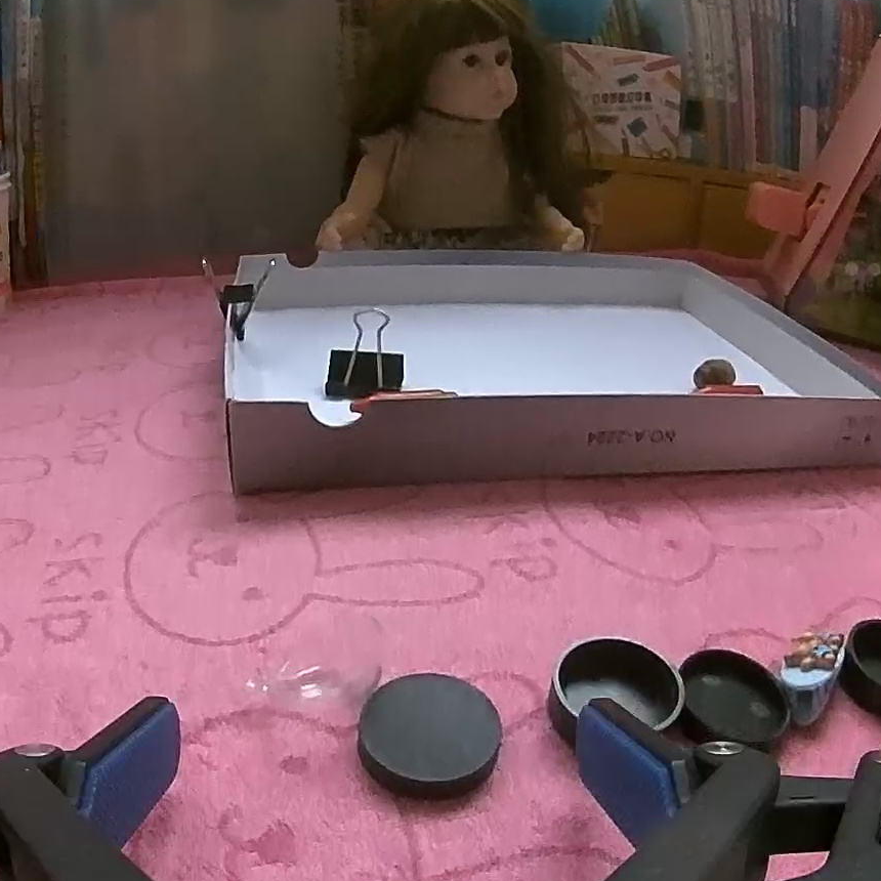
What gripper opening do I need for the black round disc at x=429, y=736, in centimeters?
3.2 centimeters

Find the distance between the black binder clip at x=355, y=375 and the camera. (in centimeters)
33.5 centimeters

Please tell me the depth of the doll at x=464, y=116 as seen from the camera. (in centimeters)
45.9 centimeters

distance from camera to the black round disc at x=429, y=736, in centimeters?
16.8 centimeters

